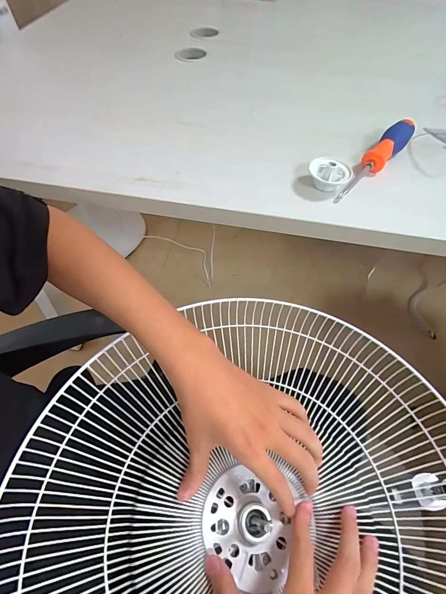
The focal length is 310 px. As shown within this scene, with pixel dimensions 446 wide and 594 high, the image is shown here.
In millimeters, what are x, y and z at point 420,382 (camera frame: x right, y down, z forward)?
(212, 91, 332)

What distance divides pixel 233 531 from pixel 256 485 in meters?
0.04

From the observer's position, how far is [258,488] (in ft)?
1.04

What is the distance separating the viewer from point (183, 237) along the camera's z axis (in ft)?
4.27

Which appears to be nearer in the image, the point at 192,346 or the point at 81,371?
the point at 192,346

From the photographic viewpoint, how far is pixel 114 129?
97.6 centimetres

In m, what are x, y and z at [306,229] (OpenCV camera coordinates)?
(0.100, -0.081, 0.370)

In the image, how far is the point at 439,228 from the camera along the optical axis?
347 mm

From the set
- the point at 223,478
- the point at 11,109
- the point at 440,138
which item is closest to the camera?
the point at 223,478

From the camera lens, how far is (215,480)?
315mm

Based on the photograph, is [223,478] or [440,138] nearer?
[223,478]

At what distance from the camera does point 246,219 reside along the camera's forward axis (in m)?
0.37

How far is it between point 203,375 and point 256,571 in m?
0.19

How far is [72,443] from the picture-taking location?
0.32m

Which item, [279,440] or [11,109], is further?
[11,109]

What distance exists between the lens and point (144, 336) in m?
0.28

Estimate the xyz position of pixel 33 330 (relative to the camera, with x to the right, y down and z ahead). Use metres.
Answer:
(-0.296, 0.052, 0.483)

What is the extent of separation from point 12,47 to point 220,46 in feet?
1.66

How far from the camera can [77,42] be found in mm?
993

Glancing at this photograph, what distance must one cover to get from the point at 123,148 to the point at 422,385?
43.24 inches

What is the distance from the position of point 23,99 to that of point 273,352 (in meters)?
0.97

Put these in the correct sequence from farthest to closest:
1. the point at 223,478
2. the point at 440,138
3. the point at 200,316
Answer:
the point at 440,138
the point at 200,316
the point at 223,478

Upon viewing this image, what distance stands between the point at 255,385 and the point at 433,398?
0.632ft
